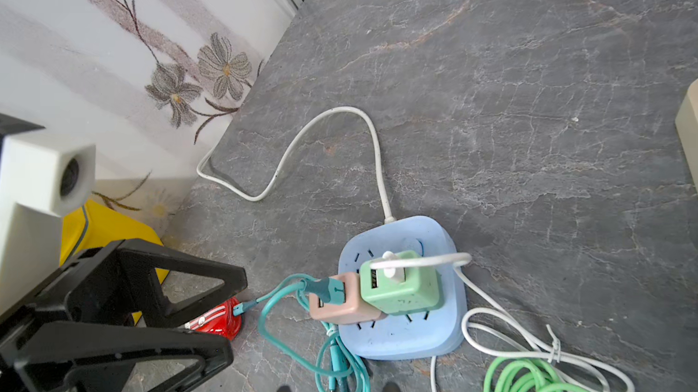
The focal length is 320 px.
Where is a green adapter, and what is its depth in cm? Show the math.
Pixel: (407, 293)
Endpoints: (360, 286), (439, 286)
Size in the image = 439 - 360 = 79 px
Physical size ≈ 5.0 cm
Depth = focal length · physical size / size in the image = 320 · 5.0 / 79 = 20.3 cm
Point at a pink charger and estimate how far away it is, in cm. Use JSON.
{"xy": [351, 312], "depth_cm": 20.6}
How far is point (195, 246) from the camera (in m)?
0.492
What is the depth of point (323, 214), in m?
0.360
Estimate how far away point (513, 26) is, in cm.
31.2
